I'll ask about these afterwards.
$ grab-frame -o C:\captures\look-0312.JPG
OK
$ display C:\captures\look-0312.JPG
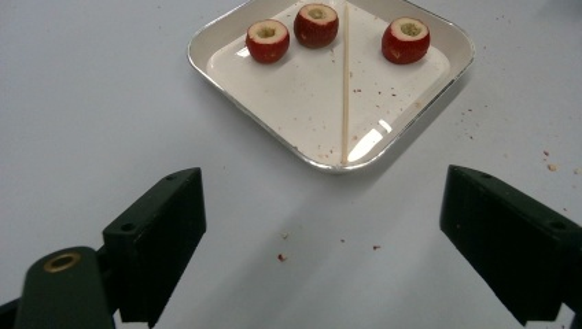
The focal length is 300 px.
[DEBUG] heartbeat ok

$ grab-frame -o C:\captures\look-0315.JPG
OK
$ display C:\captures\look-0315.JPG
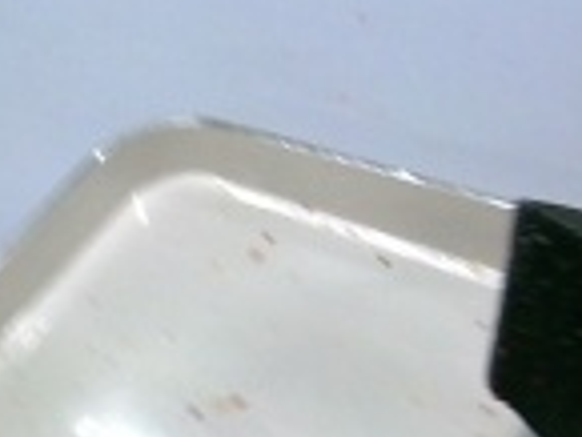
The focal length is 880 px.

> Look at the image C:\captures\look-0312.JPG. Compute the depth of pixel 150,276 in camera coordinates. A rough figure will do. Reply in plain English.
The image puts pixel 150,276 at a depth of 7 centimeters.
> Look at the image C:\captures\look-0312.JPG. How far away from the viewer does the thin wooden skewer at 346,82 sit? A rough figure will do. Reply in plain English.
The estimated depth of the thin wooden skewer at 346,82 from the camera is 20 centimeters.
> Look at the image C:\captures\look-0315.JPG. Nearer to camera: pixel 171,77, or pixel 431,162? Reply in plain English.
Depth-wise, of pixel 171,77 and pixel 431,162, the nearer is pixel 431,162.
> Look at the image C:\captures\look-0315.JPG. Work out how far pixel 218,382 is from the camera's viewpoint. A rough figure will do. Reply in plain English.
Measured from the camera, pixel 218,382 is 22 centimeters away.
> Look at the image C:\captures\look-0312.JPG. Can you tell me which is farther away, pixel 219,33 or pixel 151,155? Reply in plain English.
Out of pixel 219,33 and pixel 151,155, the one further from the camera is pixel 219,33.
